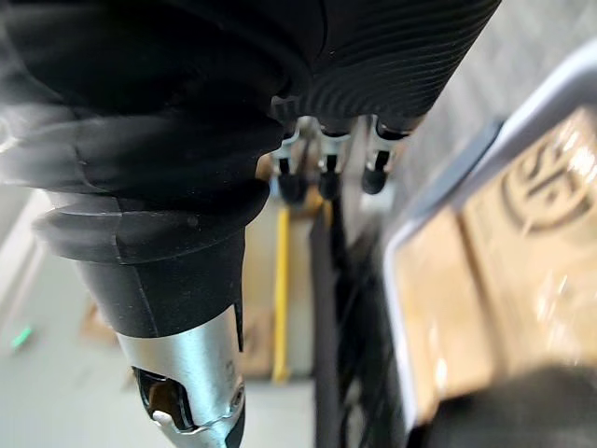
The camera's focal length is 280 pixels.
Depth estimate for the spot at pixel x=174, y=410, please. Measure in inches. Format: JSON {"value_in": 3}
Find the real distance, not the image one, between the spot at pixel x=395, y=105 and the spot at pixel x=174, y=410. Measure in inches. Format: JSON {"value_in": 4}
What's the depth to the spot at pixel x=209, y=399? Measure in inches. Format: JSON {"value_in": 3}
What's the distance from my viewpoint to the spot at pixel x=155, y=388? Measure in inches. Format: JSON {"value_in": 3}
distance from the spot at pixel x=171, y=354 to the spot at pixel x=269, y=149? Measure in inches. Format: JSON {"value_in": 2}
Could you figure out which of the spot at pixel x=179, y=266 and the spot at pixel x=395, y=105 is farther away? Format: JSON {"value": "spot at pixel x=395, y=105"}
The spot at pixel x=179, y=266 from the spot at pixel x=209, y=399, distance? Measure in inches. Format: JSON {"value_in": 2}
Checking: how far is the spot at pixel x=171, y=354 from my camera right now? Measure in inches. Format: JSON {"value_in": 3}
